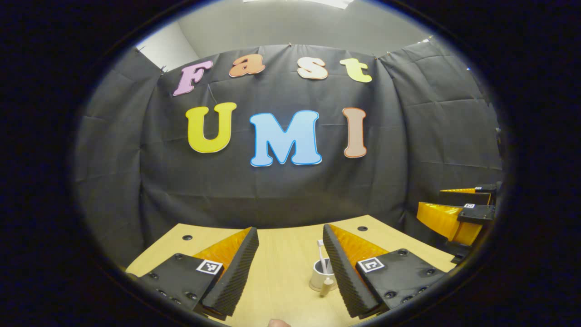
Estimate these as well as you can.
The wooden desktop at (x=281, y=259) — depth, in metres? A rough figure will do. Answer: Maybe 0.43 m.
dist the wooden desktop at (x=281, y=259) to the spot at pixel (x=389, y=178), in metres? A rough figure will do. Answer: I get 0.69 m.
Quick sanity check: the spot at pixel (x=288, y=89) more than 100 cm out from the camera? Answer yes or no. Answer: No.
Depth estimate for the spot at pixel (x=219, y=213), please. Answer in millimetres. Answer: Somewhere near 668 mm.
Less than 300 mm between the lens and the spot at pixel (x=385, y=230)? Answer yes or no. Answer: No.
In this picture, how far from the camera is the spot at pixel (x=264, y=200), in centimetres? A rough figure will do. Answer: Roughly 68 cm from the viewpoint.
